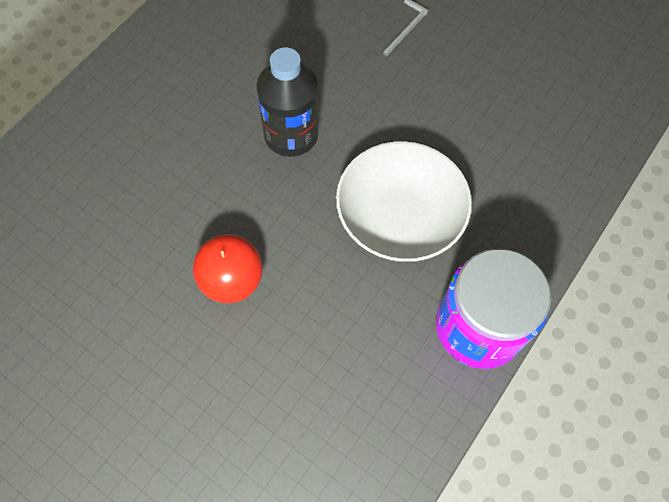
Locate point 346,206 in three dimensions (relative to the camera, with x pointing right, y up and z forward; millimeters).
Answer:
(13, 47, 726)

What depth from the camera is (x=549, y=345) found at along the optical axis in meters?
1.504

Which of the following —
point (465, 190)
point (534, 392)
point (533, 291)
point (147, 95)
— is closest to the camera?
point (533, 291)

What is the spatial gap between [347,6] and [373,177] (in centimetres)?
25.5

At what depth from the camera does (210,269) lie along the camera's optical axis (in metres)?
0.654

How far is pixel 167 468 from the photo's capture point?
639mm

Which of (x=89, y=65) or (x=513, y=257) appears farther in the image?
(x=89, y=65)

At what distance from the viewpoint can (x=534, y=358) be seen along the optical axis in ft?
4.896

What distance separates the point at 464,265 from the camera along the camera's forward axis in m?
0.612

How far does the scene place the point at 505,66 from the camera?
0.829 metres

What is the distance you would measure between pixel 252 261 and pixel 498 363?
0.256 metres

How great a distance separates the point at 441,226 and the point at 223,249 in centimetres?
23.5

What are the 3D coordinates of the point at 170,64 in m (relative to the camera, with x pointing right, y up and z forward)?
(-0.199, 0.227, 0.825)

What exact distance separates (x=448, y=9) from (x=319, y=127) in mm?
238

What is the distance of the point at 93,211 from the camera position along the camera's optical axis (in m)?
0.745

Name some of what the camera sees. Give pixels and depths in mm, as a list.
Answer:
- jar (492,307): 595 mm
- bowl (404,201): 750 mm
- hex key (409,27): 843 mm
- bottle (289,104): 690 mm

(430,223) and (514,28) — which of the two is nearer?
(430,223)

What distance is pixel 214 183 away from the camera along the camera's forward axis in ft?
2.495
